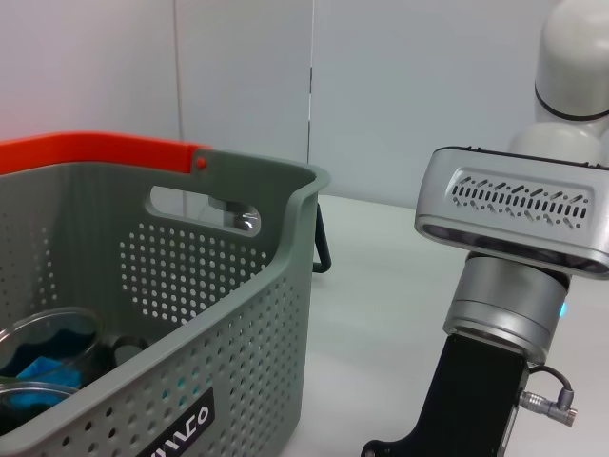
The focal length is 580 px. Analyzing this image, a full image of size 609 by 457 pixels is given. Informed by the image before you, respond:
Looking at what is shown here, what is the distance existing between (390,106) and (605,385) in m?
0.544

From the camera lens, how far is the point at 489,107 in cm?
84.7

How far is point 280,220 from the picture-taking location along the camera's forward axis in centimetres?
42.6

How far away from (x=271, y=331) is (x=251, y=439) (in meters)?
0.065

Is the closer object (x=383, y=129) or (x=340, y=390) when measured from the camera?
(x=340, y=390)

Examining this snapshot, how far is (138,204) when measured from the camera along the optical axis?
0.484 m

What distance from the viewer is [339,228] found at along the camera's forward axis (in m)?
0.824

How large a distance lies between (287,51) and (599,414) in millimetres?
624

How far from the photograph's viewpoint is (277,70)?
2.741 ft

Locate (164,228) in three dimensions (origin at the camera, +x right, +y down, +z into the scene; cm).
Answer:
(-11.1, -0.3, 48.2)

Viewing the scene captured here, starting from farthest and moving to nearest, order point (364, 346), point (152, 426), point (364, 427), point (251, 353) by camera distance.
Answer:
point (364, 346)
point (364, 427)
point (251, 353)
point (152, 426)

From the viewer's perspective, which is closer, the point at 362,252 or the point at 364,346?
the point at 364,346

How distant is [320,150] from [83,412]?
2.665 ft

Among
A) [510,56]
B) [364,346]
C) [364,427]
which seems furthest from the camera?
[510,56]

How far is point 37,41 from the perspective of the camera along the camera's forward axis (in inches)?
18.00

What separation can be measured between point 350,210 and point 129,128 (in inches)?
16.43

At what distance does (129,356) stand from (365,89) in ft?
2.172

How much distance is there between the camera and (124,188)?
48.3cm

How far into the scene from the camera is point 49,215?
475 mm

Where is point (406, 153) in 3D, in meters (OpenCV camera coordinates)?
(0.172, -0.125, 0.921)

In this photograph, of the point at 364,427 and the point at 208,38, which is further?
the point at 208,38

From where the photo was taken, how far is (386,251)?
74.9 centimetres

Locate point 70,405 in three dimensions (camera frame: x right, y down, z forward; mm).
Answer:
(-81, 62, 209)
